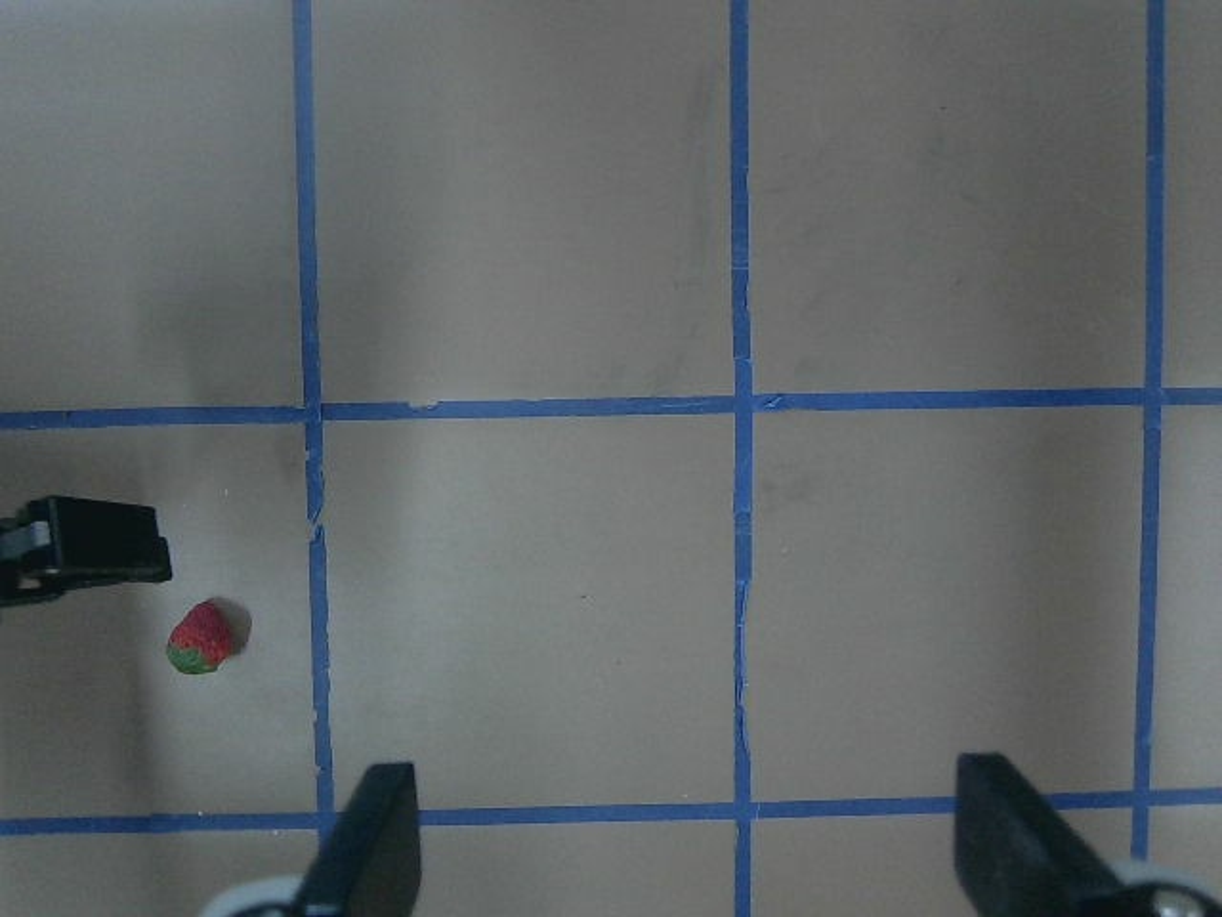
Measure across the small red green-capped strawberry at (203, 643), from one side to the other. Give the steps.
Real size ≈ 3.0 cm
Opposite edges: (182, 622), (221, 661)
Size in pixels = √((221 − 182)² + (661 − 622)²) = 55 px
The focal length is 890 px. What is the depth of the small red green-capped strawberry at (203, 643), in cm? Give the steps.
Distance = focal length × real size ÷ size in pixels = 890 × 3.0 ÷ 55 = 48.5 cm
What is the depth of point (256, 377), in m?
0.499
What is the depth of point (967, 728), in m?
0.521
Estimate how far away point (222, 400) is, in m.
0.500
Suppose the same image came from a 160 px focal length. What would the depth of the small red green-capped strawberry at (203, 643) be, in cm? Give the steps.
Distance = focal length × real size ÷ size in pixels = 160 × 3.0 ÷ 55 = 8.7 cm
